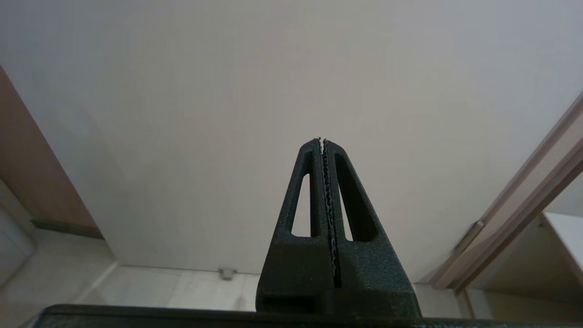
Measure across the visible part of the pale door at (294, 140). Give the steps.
Actual span ≈ 92.4 cm
Edge pixels: (47, 140), (540, 140)
Apparent span = 540 − 47 = 493 px
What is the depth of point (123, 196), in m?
0.694
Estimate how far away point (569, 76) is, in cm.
42.7
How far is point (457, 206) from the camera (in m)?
0.646
